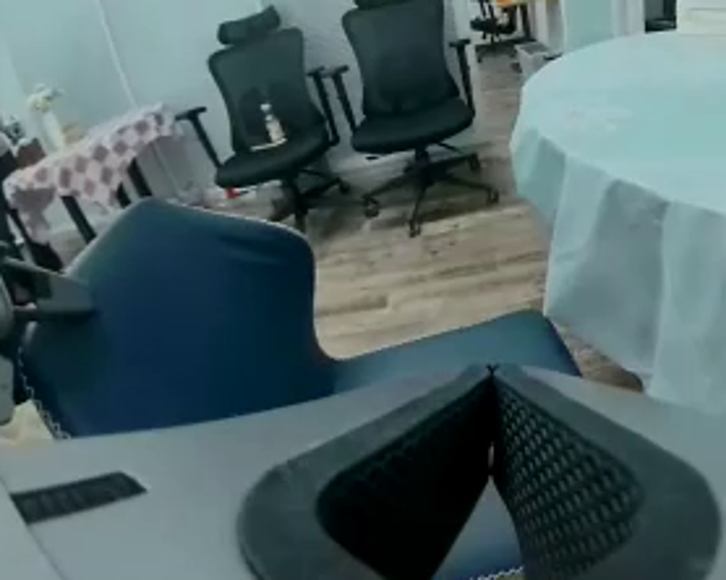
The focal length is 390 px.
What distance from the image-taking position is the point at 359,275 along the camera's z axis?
1.63m

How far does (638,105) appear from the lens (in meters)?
0.40

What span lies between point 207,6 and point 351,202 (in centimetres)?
140.3

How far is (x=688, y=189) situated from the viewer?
26.6cm

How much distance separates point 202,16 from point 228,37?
0.34 metres

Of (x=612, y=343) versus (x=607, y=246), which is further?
(x=612, y=343)

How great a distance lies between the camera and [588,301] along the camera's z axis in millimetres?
460

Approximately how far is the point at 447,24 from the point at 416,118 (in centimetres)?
69.0

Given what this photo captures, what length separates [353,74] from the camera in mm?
1970

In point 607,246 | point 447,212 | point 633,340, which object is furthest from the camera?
point 447,212

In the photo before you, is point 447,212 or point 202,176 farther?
point 202,176

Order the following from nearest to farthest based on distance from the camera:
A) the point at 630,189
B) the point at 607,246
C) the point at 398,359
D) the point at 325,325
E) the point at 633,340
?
the point at 630,189
the point at 607,246
the point at 633,340
the point at 398,359
the point at 325,325

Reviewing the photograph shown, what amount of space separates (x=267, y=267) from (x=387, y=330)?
82.0 centimetres

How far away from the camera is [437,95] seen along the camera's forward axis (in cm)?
171.4

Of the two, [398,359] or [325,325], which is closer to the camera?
[398,359]

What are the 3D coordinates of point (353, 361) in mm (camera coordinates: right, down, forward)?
(-17, 124, 728)

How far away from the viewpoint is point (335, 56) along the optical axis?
6.397 ft

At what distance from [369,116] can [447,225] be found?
669 millimetres

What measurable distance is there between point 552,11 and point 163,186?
3759mm

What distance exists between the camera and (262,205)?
94.74 inches

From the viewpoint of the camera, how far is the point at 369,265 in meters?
1.66

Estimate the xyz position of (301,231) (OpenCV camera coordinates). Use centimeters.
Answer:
(-29.0, -26.5, 190.7)

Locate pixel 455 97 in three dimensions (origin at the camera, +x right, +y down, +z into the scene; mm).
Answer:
(393, -870, 1631)
